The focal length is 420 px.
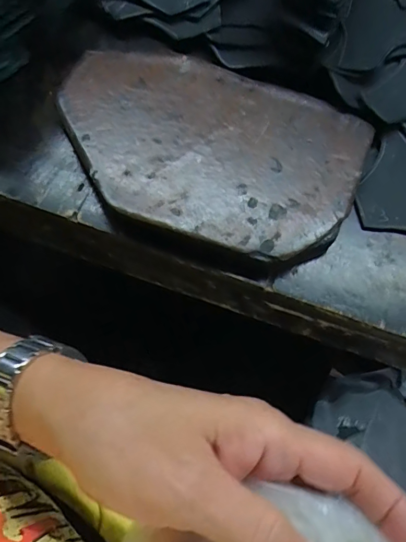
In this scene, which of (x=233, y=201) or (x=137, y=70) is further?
(x=137, y=70)

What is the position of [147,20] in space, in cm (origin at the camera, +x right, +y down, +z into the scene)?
(-5.2, -23.7, 39.7)

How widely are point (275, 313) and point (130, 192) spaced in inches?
6.36

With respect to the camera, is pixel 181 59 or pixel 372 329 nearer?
pixel 372 329

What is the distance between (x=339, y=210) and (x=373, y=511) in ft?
0.751

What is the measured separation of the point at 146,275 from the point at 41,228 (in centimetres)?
10.5

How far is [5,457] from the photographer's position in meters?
0.255

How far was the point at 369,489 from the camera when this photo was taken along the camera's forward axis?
0.161m

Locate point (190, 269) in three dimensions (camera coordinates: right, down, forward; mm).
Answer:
(-10, -1, 350)

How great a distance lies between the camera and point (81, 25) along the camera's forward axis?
40.5 cm

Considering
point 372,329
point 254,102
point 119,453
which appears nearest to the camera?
point 119,453

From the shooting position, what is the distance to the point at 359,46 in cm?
38.2

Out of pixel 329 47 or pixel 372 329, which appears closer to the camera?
pixel 372 329

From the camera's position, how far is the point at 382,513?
160 mm

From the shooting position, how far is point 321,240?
327 millimetres

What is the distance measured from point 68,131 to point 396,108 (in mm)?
287

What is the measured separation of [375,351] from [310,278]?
0.311 feet

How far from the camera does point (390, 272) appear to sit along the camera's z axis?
1.100ft

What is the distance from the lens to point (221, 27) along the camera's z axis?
1.288 feet

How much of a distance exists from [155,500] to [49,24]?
0.409 m

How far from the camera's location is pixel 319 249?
1.105 feet

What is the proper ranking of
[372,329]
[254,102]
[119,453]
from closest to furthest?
[119,453] → [372,329] → [254,102]

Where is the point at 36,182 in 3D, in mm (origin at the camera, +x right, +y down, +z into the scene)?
(-141, -75, 357)
